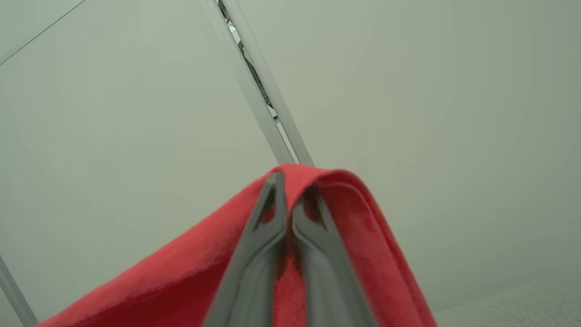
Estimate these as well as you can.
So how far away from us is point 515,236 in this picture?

750 mm

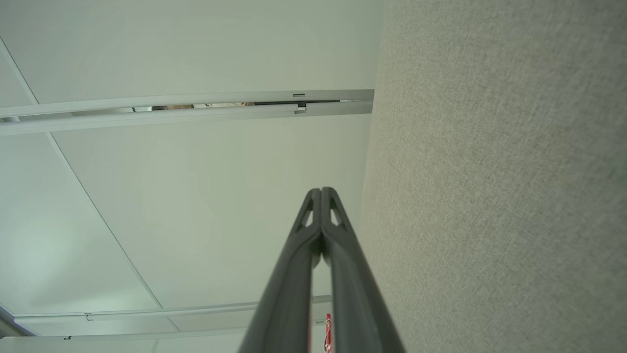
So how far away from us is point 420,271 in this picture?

259 mm

